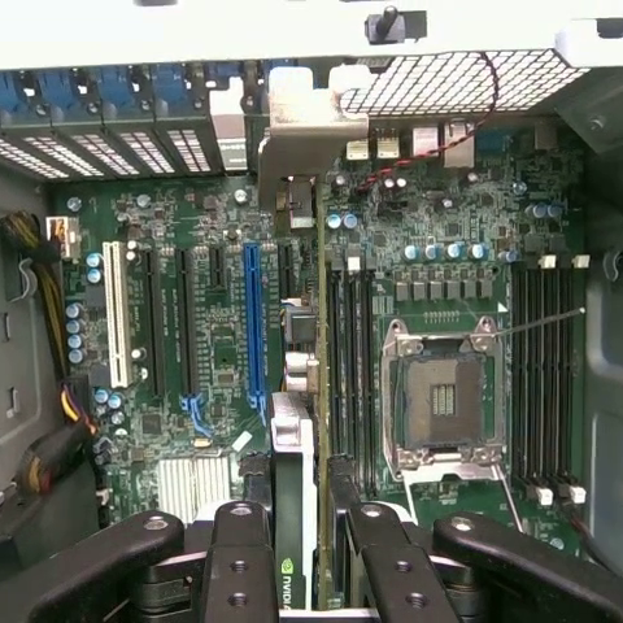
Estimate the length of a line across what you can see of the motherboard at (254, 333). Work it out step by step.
True size ≈ 31.9 cm
Edge pixels: (67, 331), (582, 339)
Apparent size = √((582 − 67)² + (339 − 331)²) = 515 px
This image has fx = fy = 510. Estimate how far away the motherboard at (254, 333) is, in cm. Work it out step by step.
Distance = focal length × true size ÷ apparent size = 510 × 31.9 ÷ 515 = 31.6 cm
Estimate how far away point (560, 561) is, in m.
0.087
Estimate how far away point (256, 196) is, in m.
0.308
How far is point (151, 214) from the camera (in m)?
0.308
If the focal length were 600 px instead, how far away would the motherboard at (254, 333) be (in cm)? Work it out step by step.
Distance = focal length × true size ÷ apparent size = 600 × 31.9 ÷ 515 = 37.2 cm
